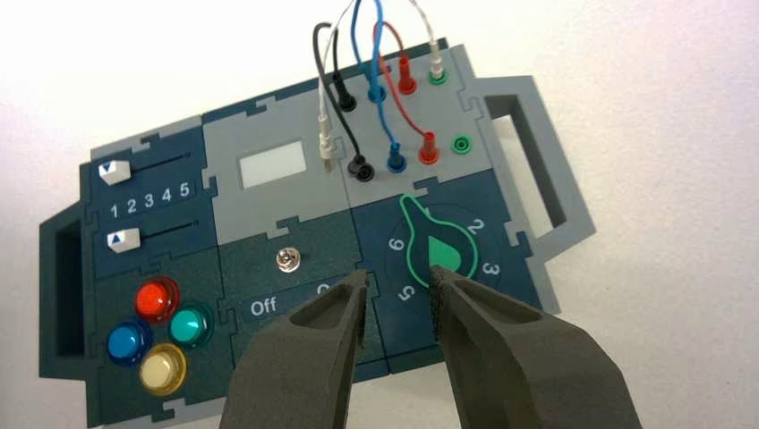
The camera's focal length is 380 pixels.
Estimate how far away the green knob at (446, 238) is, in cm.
22.6
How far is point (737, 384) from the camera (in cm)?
23.8
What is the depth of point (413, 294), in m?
0.24
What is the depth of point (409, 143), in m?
0.27
